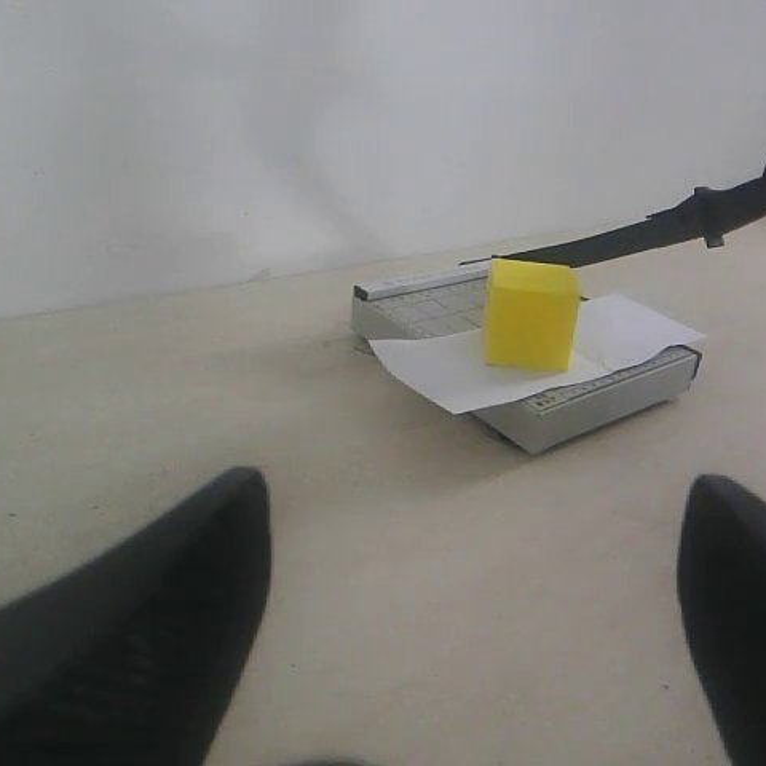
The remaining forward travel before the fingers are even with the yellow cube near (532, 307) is 0.406 meters.
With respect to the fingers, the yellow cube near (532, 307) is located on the right.
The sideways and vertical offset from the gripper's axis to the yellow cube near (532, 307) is 0.042 meters right and 0.089 meters down.
